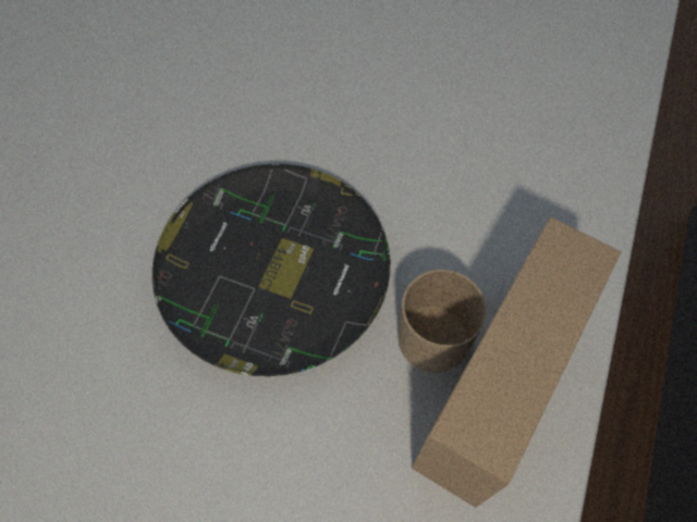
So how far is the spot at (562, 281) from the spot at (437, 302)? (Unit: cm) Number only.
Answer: 13.6
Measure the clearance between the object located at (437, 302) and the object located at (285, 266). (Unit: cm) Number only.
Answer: 2.0
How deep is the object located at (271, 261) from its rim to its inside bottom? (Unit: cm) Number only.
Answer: 1.4
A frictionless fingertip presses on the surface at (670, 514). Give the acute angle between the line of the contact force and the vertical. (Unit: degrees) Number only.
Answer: 90
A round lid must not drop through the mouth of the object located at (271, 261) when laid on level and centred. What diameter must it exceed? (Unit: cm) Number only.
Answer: 21.1
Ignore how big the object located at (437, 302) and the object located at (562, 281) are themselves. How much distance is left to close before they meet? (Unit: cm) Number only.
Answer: 0.4
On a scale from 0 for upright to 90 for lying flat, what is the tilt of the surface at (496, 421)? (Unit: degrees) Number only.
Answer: 90
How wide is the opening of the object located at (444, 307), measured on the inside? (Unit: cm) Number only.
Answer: 6.3
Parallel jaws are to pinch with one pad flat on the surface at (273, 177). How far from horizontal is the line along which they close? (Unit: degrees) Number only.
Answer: 61
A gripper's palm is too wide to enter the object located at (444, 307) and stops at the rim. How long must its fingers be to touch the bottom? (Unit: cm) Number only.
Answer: 6.8
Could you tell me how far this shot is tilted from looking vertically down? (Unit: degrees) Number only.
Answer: 27
